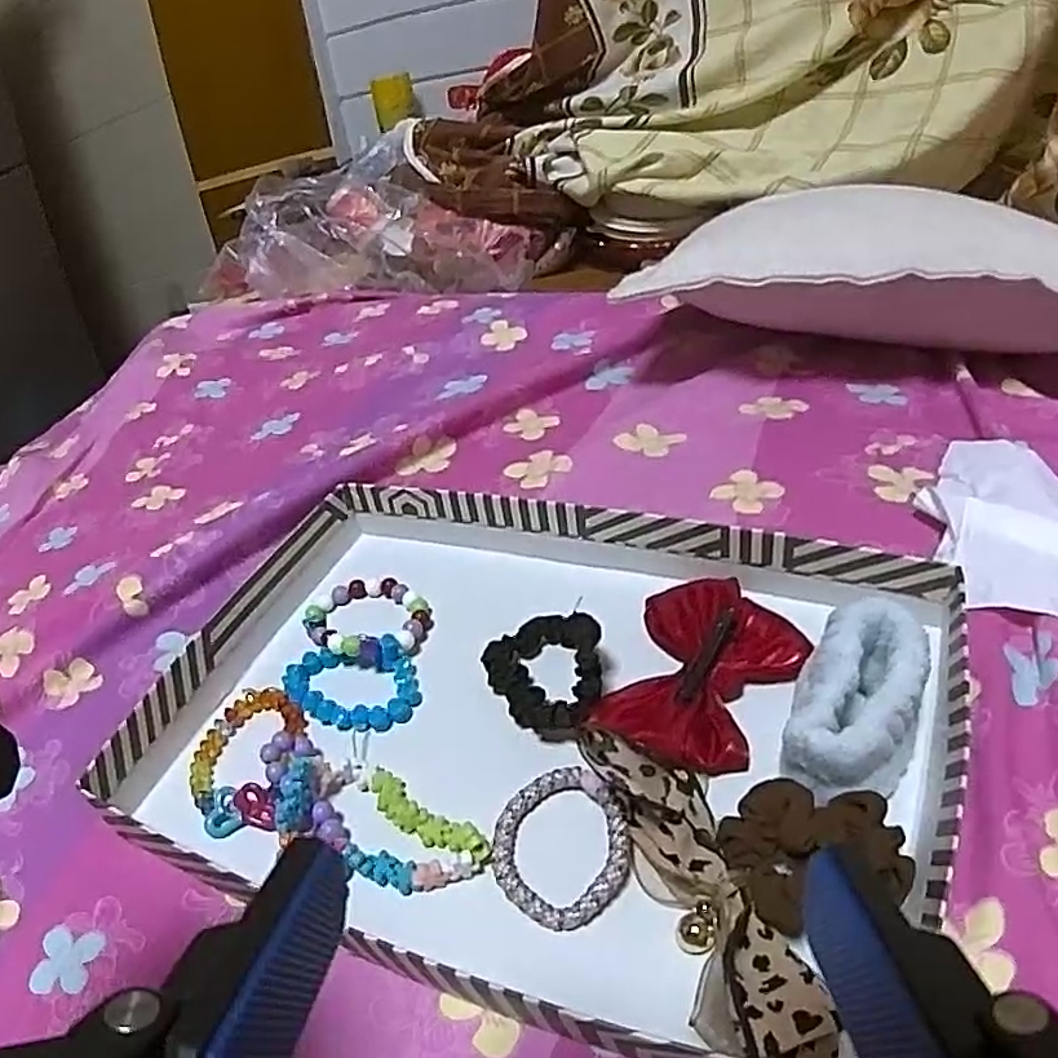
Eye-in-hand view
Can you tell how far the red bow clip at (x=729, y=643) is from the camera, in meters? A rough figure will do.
Around 0.33 m

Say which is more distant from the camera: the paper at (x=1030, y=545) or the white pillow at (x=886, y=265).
The white pillow

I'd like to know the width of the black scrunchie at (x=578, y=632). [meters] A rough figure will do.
Around 0.05 m

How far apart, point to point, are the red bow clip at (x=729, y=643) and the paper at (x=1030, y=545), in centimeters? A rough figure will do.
Around 17 cm

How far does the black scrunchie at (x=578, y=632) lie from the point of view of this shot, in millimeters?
Around 361 mm

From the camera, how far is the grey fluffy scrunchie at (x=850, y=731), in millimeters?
Around 256 mm

